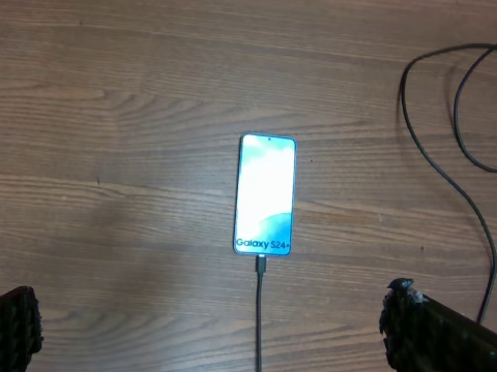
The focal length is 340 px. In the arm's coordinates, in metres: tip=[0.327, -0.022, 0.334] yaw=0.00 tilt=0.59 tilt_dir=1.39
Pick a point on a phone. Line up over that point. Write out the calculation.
Phone: pixel (266, 172)
Where the gripper would land: (167, 244)
Offset right in the image ≈ 0.128 m
Offset up in the image ≈ 0.097 m
Image right, in the arm's axes = (cos(yaw), sin(yaw)) = (cos(0.00), sin(0.00)) = (1.000, 0.000)
Image up, in the arm's axes = (-sin(yaw), cos(yaw)) = (0.000, 1.000)
Move = offset right × image right + offset up × image up = 0.128 × (1.000, 0.000) + 0.097 × (0.000, 1.000) = (0.128, 0.097) m
Goal = tip + move = (0.327, -0.022) + (0.128, 0.097) = (0.455, 0.075) m
Distance to move = √(0.128² + 0.097²) = 0.161 m
Already lined up (within 0.02 m)? 0.161 ≥ 0.02, so no
